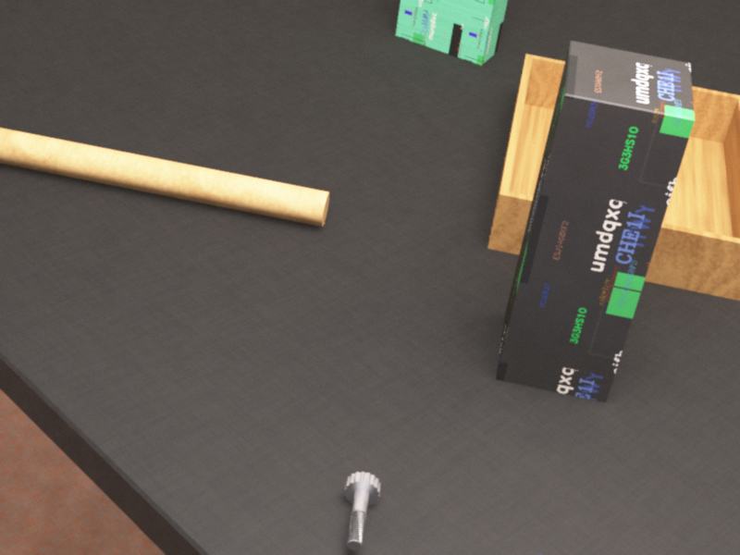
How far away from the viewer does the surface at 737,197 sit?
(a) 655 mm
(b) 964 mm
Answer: b
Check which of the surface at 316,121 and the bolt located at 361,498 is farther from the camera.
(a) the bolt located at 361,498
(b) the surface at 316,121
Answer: b
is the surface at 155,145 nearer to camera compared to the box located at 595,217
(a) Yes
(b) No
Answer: b
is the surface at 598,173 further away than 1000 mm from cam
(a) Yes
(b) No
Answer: b
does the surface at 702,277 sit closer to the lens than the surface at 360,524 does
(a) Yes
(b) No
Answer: b
